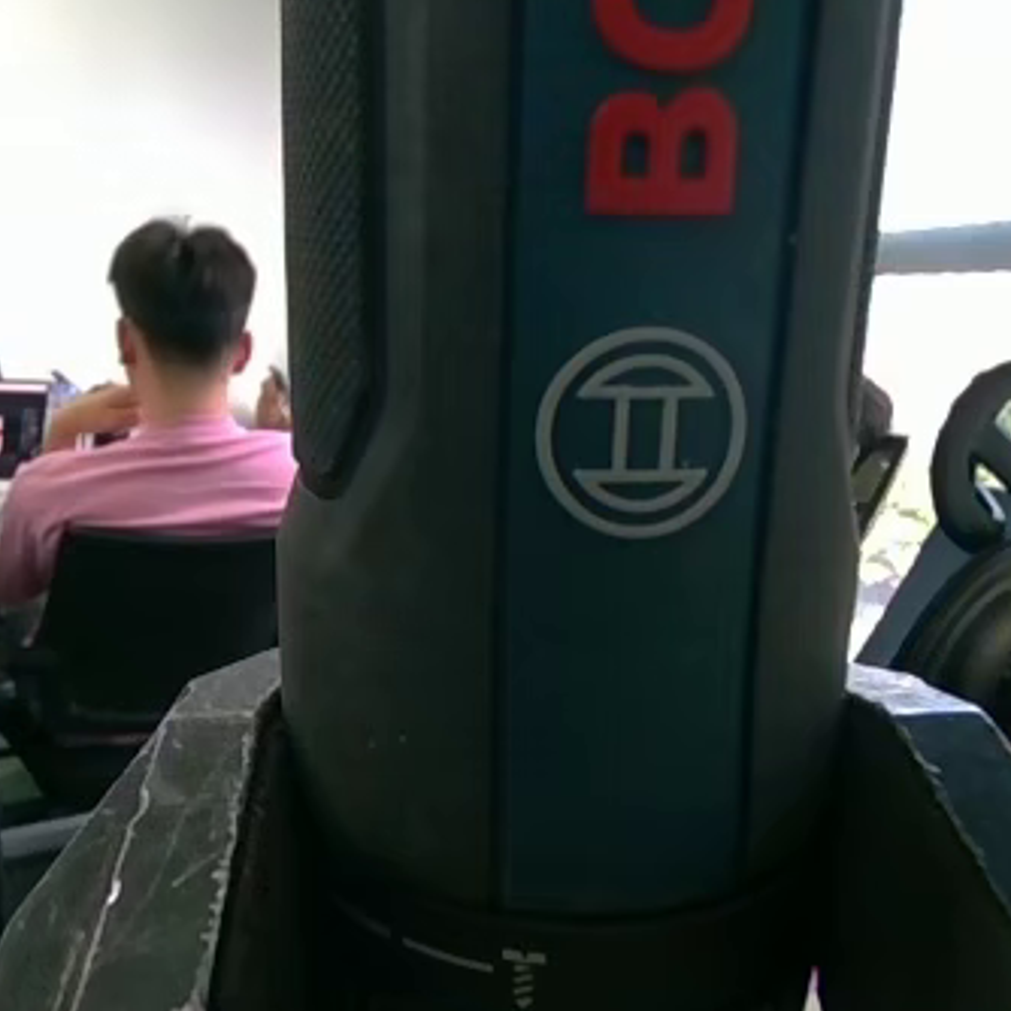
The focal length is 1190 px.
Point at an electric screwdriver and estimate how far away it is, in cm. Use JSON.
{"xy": [588, 55], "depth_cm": 5.9}
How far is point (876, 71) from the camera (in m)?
0.063
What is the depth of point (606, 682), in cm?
6.7
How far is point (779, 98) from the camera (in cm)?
6.0
